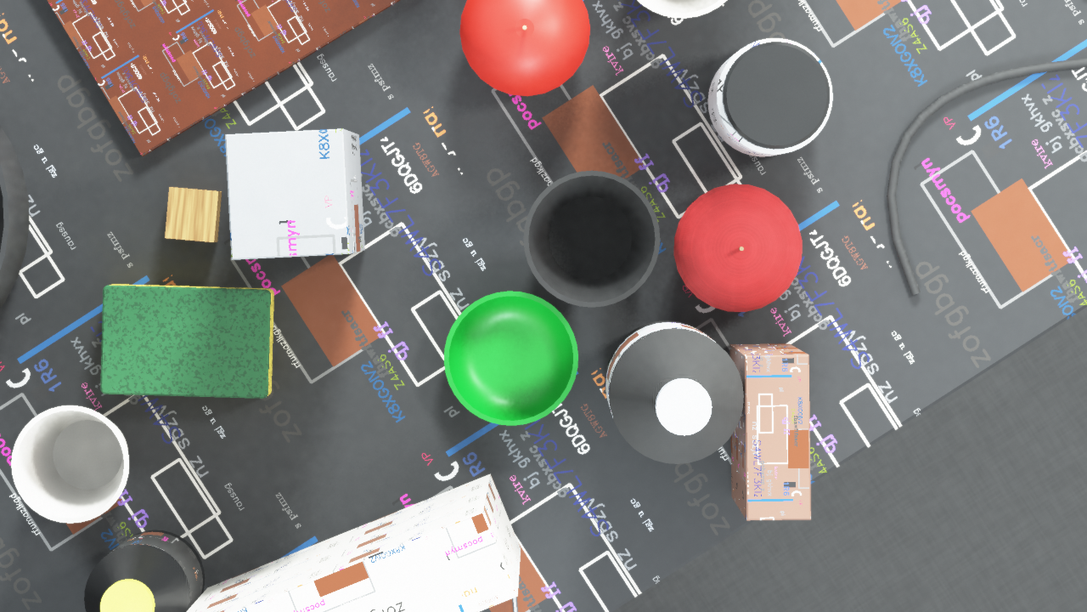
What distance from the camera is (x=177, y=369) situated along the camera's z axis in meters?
2.383

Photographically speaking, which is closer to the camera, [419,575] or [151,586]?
[419,575]

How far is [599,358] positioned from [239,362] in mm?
221

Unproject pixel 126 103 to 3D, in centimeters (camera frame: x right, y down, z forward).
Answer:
(-25.5, -12.4, 240.4)

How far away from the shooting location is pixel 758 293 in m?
2.357

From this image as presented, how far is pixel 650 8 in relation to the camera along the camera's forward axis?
233.7 centimetres

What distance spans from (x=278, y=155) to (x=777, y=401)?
0.315m

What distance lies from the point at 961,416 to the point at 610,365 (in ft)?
2.962

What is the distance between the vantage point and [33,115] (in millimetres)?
2415

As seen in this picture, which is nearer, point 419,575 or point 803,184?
point 419,575

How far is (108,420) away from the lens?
232.6 centimetres

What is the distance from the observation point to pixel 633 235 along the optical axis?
2405mm

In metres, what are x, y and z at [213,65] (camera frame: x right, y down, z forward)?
(-0.201, -0.147, 2.403)

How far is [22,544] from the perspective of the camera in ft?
7.944

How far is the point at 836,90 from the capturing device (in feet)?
7.921

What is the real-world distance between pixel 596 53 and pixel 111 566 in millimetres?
435
